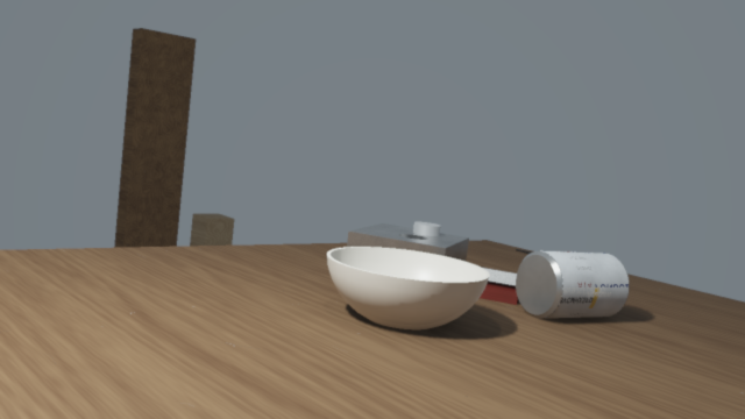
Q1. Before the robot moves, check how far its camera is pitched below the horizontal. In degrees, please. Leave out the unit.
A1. 6

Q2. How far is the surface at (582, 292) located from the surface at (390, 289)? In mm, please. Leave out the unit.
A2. 253

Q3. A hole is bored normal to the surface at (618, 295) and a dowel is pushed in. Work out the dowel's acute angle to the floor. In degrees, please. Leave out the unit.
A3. 4

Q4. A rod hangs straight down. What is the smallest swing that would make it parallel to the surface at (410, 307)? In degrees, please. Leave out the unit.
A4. 33

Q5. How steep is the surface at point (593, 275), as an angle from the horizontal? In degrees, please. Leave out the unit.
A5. 59

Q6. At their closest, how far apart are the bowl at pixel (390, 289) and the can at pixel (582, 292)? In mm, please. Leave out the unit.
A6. 86

